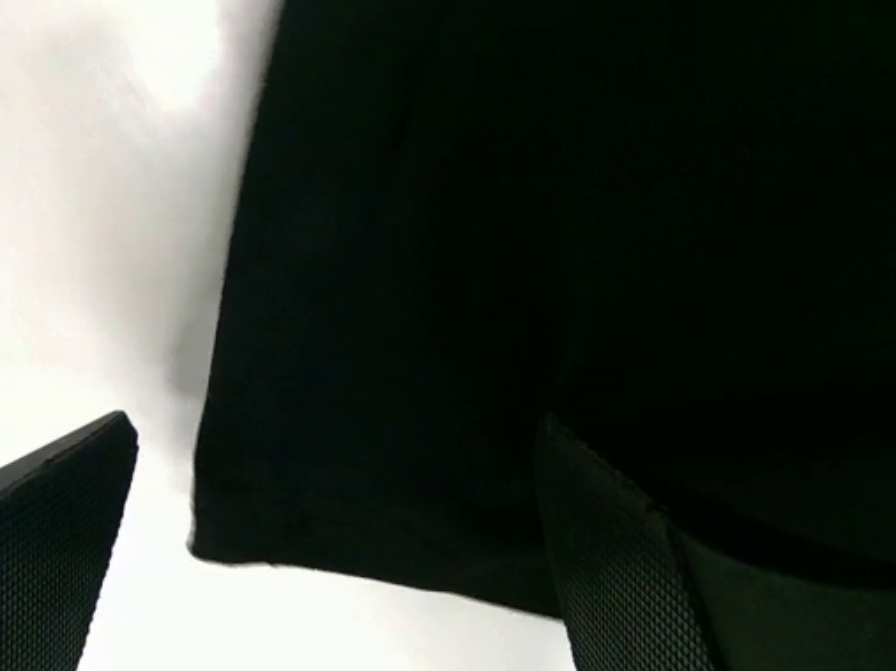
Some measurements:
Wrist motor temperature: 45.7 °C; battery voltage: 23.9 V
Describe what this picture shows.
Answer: A close view from a gripper camera shows a dark piece of what looks like fabric on a bright white surface, with two dark textured gripper fingers at the bottom edge.
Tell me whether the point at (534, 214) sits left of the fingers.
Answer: No.
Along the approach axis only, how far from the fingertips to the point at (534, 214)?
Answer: 0.6 inches.
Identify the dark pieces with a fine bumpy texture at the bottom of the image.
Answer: They are the gripper's fingers.
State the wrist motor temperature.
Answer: 45.7 °C
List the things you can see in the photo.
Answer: A black cloth-like item, a white surface and two textured gripper fingers.
